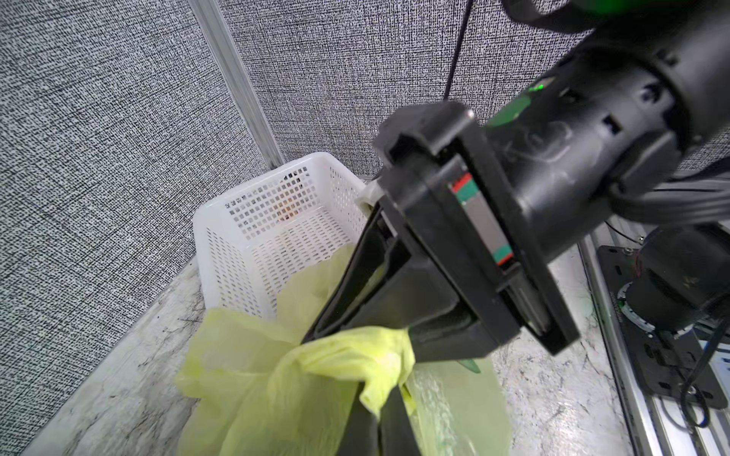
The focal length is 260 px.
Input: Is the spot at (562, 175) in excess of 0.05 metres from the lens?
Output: yes
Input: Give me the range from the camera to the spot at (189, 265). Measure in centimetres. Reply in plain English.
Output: From the viewpoint of this photo, the spot at (189, 265) is 49.1 centimetres away.
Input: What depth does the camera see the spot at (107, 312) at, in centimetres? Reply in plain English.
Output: From the viewpoint of this photo, the spot at (107, 312) is 41.8 centimetres away.
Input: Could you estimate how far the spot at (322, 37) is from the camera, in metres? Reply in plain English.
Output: The z-distance from the camera to the spot at (322, 37) is 0.489 metres.
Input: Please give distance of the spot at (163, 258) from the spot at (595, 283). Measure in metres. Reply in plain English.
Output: The spot at (163, 258) and the spot at (595, 283) are 0.728 metres apart.
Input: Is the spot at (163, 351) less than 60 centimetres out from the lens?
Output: yes
